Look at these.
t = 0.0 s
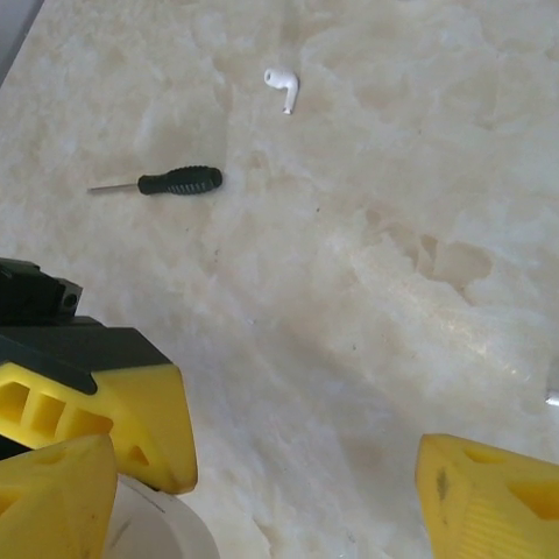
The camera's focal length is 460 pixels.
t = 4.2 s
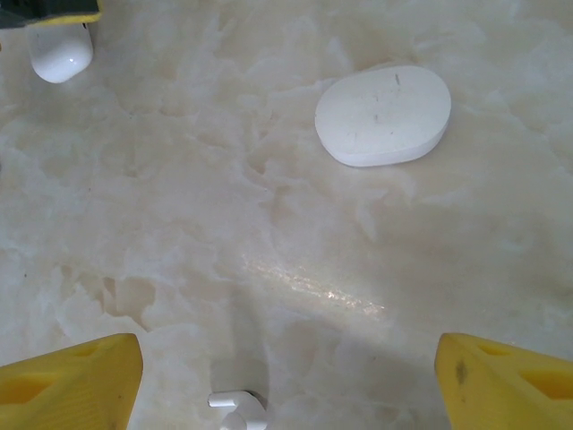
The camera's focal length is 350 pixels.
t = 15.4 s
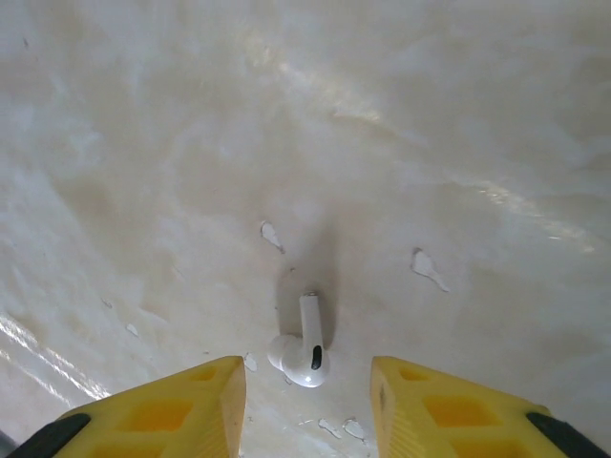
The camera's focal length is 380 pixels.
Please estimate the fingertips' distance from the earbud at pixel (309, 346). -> 26 mm
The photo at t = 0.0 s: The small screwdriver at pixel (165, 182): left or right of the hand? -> left
